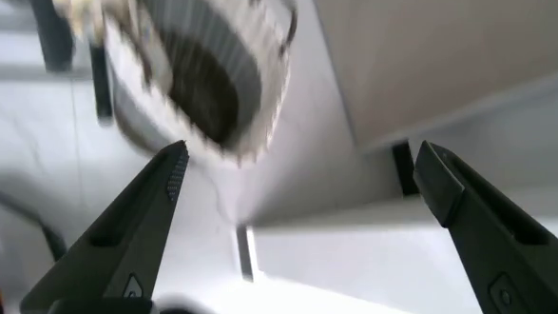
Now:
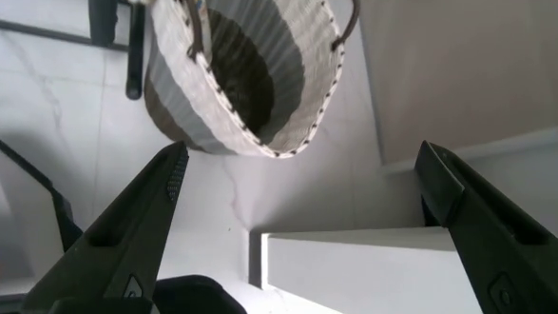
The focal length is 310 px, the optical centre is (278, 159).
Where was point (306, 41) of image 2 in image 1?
[257, 47]
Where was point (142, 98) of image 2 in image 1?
[113, 119]
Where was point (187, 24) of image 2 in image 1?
[137, 59]
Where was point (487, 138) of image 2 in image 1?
[444, 109]
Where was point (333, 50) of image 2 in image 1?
[280, 57]
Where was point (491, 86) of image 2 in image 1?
[441, 60]
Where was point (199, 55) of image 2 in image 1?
[152, 87]
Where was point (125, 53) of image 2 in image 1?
[91, 81]
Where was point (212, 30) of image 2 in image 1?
[168, 50]
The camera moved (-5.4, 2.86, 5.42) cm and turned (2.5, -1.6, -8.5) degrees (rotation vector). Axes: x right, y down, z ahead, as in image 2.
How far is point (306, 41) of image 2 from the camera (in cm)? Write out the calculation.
Match in image 1: (257, 47)
Lens distortion: small
Without the rotation = (257, 47) rotated by (-2.5, 1.6, 8.5) degrees = (281, 61)
Disparity in x = 281 - 306 = -25 px
Pixels from centre = 281 - 278 = 3 px
Depth = (focal length × move right - pixels from centre × move ahead) / disparity = (310 × (-5.4) - 3 × 5.42) / (-25) = (-1674 - 16.26) / (-25) = -1690.26 / (-25) = 67.6 cm
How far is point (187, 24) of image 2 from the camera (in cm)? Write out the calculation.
Match in image 1: (137, 59)
Lens distortion: small
Without the rotation = (137, 59) rotated by (-2.5, 1.6, 8.5) degrees = (164, 56)
Disparity in y = 56 - 24 = 32 px
Pixels from centre = 56 - 159 = -103 px
Depth = (focal length × move down - pixels from centre × move ahead) / disparity = (310 × 2.86 - (-103) × 5.42) / 32 = (886.6 - (-558.26)) / 32 = 1444.86 / 32 = 45.2 cm
